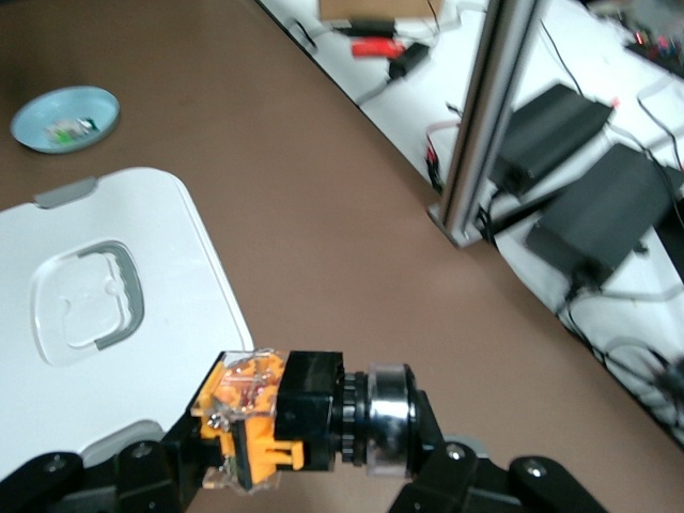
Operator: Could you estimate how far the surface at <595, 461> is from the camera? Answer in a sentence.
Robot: I'd say 16.9 inches.
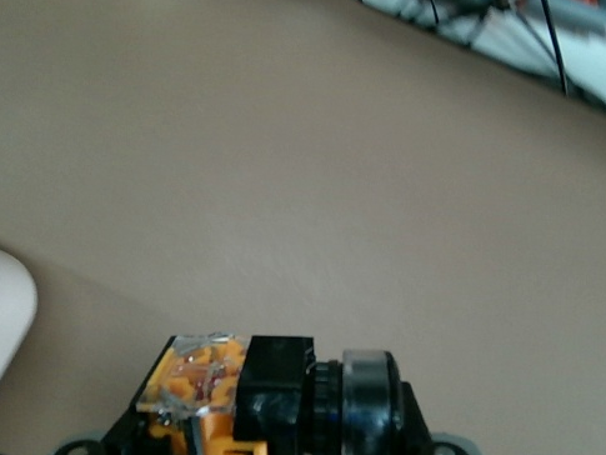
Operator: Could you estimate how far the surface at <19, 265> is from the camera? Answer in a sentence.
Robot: I'd say 15.8 inches.
